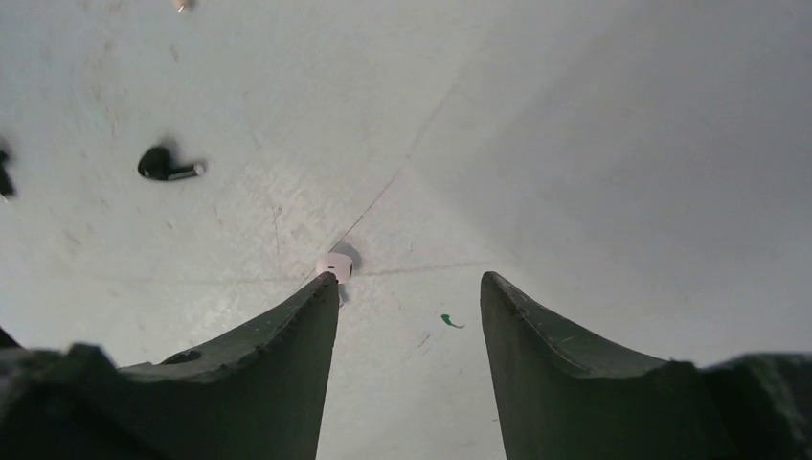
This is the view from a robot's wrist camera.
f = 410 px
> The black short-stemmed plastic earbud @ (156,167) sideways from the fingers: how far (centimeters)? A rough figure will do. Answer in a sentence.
With respect to the gripper tips, the lateral displacement of the black short-stemmed plastic earbud @ (156,167) is 13 cm to the left.
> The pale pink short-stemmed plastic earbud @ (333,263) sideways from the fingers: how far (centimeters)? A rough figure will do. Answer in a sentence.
With respect to the gripper tips, the lateral displacement of the pale pink short-stemmed plastic earbud @ (333,263) is 4 cm to the left.
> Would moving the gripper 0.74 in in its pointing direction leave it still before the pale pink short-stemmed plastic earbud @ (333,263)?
yes
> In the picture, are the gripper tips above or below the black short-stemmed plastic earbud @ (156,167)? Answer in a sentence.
The gripper tips appear below the black short-stemmed plastic earbud @ (156,167) in the picture.
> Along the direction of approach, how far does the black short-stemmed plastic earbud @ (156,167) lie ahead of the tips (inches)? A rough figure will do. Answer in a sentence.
The axial distance from the jaws to the black short-stemmed plastic earbud @ (156,167) is 3 in.
